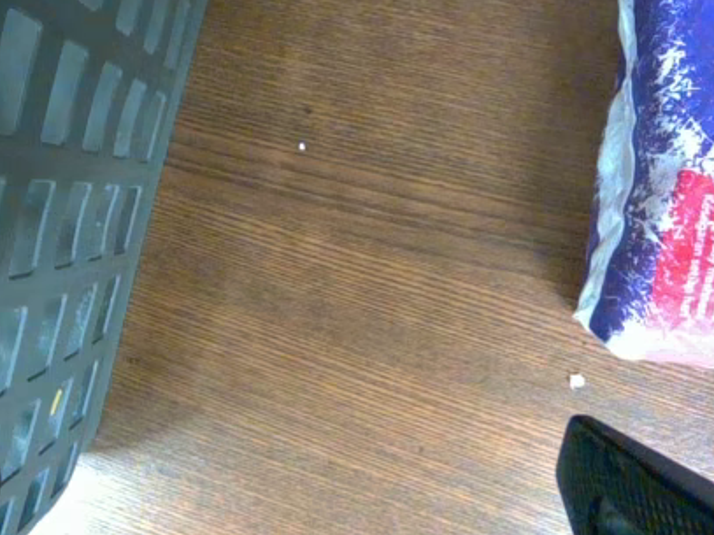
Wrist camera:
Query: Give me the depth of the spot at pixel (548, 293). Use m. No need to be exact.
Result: 0.25
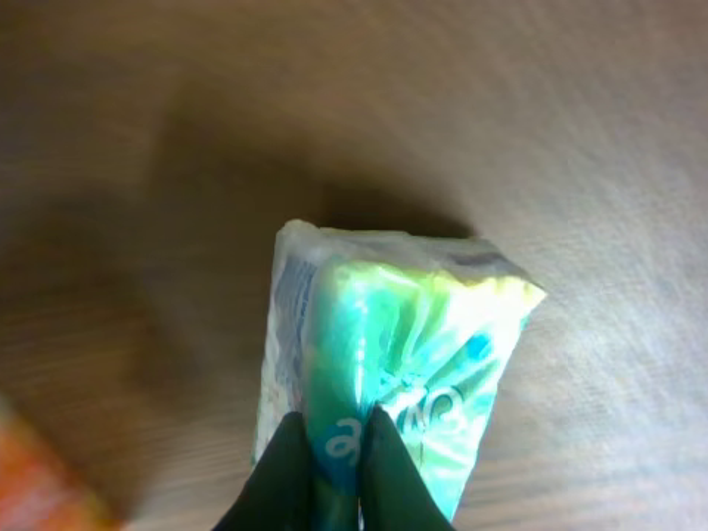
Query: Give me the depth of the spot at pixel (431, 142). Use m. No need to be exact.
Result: 0.11
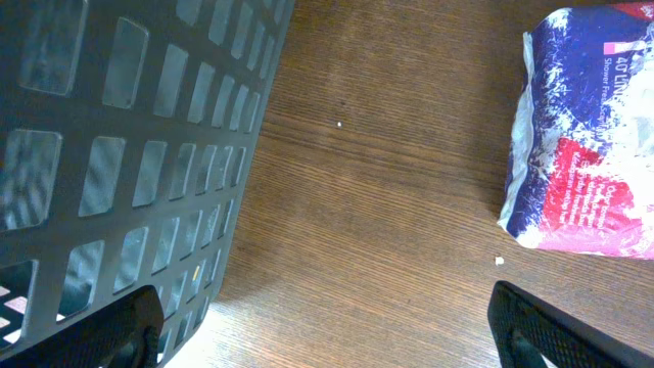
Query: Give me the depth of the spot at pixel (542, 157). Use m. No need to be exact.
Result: 0.18
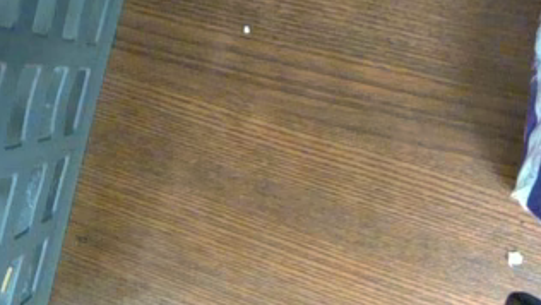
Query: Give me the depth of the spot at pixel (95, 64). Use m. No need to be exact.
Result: 0.24
